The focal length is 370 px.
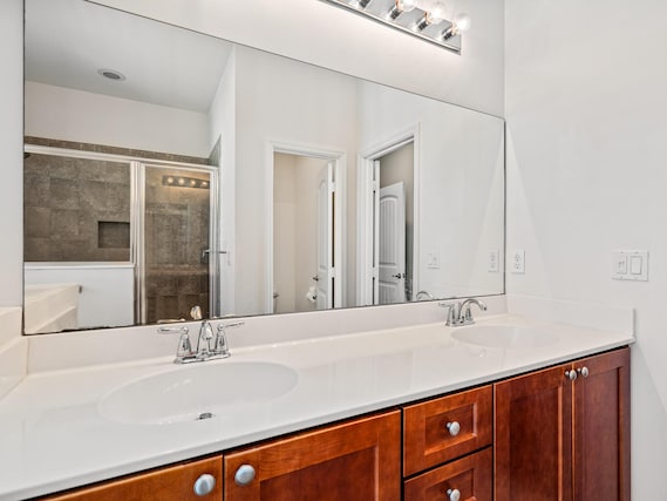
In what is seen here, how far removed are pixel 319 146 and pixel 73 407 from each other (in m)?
1.05

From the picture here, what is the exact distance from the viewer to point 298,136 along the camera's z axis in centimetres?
135

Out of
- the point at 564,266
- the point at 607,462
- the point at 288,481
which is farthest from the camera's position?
the point at 564,266

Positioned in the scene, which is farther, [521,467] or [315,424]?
[521,467]

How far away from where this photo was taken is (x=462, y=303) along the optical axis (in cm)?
161

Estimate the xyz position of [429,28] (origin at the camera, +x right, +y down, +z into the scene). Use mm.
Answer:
(416, -955, 1587)

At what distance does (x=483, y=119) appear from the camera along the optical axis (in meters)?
1.77

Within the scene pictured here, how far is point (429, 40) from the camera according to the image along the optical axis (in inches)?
62.9

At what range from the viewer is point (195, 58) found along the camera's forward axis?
1206 mm

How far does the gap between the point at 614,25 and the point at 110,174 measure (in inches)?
73.0

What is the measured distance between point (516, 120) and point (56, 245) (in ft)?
6.19

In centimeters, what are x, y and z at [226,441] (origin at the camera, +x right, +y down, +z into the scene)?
(-18, 33, 65)

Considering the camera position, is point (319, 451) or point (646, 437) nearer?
point (319, 451)

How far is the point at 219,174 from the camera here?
1227mm

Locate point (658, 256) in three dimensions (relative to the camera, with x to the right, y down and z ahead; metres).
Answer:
(1.13, 0.02, 1.25)

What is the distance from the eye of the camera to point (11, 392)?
2.83 feet

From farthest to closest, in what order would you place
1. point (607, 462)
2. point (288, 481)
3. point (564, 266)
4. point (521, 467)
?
point (564, 266) > point (607, 462) > point (521, 467) > point (288, 481)

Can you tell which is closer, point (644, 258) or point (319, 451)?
point (319, 451)

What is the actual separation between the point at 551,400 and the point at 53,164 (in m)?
1.55

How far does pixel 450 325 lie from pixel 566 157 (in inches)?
33.8

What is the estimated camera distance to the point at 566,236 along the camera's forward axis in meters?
1.53

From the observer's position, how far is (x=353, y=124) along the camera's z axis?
145 centimetres

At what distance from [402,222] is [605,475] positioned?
3.78ft
